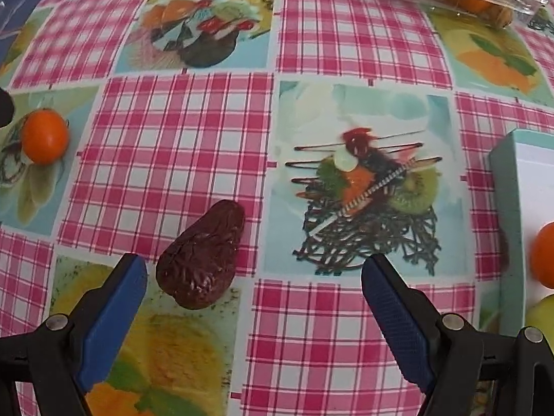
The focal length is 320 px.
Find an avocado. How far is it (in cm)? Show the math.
Pixel: (202, 257)
Endpoints: (185, 230), (233, 279)
Size in the image = √((233 - 185)² + (279 - 230)²) = 69 px
Physical size ≈ 3.0 cm
Distance from the camera = focal length × physical size / size in the image = 320 × 3.0 / 69 = 13.9 cm
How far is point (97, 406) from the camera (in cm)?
12.2
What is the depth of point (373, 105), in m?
0.18
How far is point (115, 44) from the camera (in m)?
0.22
